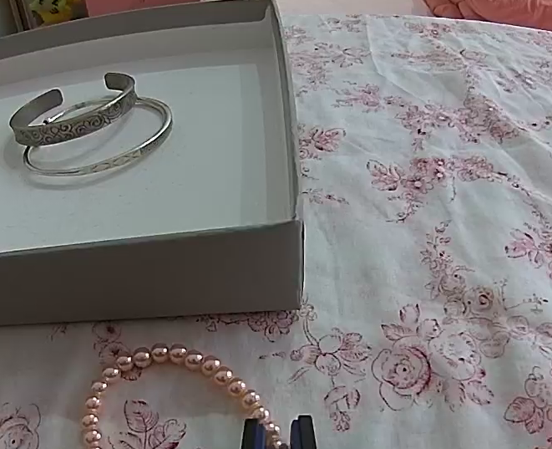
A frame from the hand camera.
How far away from the viewer does the point at (506, 217) sit? Use cm. Return JSON.
Answer:
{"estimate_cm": 18.3}
Need depth of the point at (436, 49) from the camera. Use cm. Return JSON.
Answer:
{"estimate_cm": 30.0}
For this photo, is the point at (148, 99) or the point at (269, 386) closer to the camera? Return JSON.
Answer:
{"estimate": "point at (269, 386)"}
Which is nearer to the camera, would you say: the point at (116, 143) or the point at (219, 282)? Return JSON.
Answer:
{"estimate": "point at (219, 282)"}
How far are the point at (219, 282) and the point at (436, 49) from each other? Use cm. Return JSON.
Answer:
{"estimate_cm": 23.4}
Depth of the point at (185, 350) from the viewer? Use cm. Return JSON.
Answer:
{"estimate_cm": 14.3}
Calculate the distance from the point at (185, 350) to the point at (506, 217). Use cm. Return JSON.
Answer:
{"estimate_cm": 12.7}
